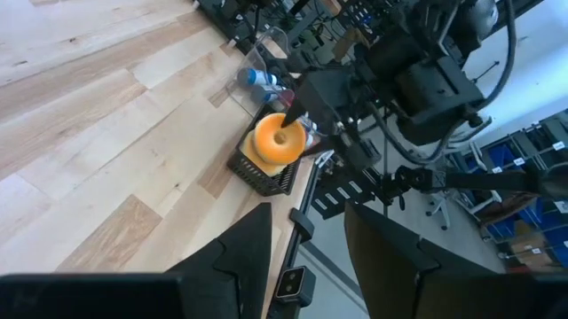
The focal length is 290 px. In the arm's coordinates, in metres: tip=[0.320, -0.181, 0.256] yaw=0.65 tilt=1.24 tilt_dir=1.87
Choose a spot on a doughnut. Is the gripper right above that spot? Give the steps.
Doughnut: at (277, 143)
Spot straight below the gripper: below the image
Gap right in the image ≈ 0.126 m
Gap up in the image ≈ 0.252 m
Image right, in the arm's axes = (cos(yaw), sin(yaw)) = (cos(0.65), sin(0.65)) = (0.796, 0.605)
Image up, in the arm's axes = (-sin(yaw), cos(yaw)) = (-0.605, 0.796)
Move = gap right × image right + gap up × image up = 0.126 × (0.796, 0.605) + 0.252 × (-0.605, 0.796) = (-0.052, 0.277) m
New position = tip + move = (0.320, -0.181) + (-0.052, 0.277) = (0.268, 0.096) m
Length of the move = √((-0.052)² + 0.277²) = 0.282 m
Lined up (within 0.02 m)? 0.282 ≥ 0.02, so no
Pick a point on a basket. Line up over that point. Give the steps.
Basket: at (262, 175)
Spot straight below the gripper: below the image
Gap right in the image ≈ 0.137 m
Gap up in the image ≈ 0.222 m
Image right, in the arm's axes = (cos(yaw), sin(yaw)) = (cos(0.65), sin(0.65)) = (0.796, 0.605)
Image up, in the arm's axes = (-sin(yaw), cos(yaw)) = (-0.605, 0.796)
Move = gap right × image right + gap up × image up = 0.137 × (0.796, 0.605) + 0.222 × (-0.605, 0.796) = (-0.025, 0.260) m
New position = tip + move = (0.320, -0.181) + (-0.025, 0.260) = (0.295, 0.079) m
Length of the move = √((-0.025)² + 0.260²) = 0.261 m
Lined up to begin with (within 0.02 m)? 0.261 ≥ 0.02, so no
